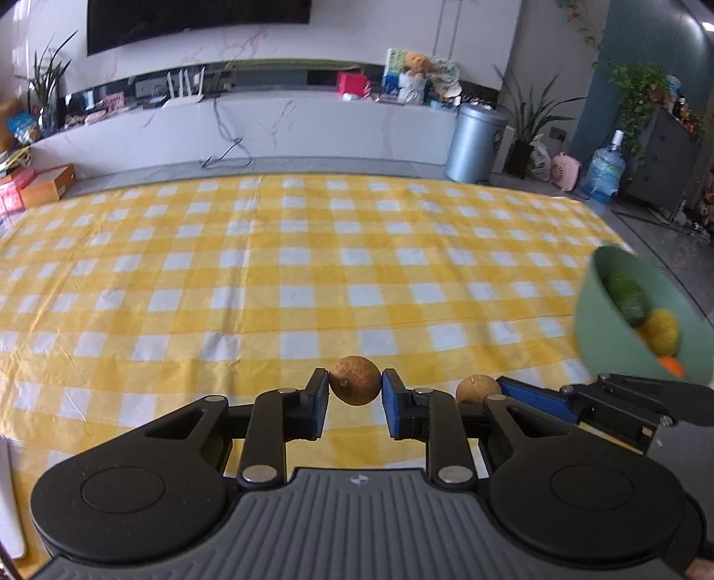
How far into the scene is the spot at pixel [119, 171], counting from the camera? (Unit: mm) Format: JSON
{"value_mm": 1337}

Tell me if the spot at pixel [210, 249] is nearer to the camera than 800 mm. Format: JSON
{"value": true}

What's the depth to the spot at pixel [521, 201]? (Unit: mm) Format: JSON
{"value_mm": 534}

camera to the spot at pixel [159, 188] distance pls
(Unit: mm) Format: JSON
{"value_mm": 420}

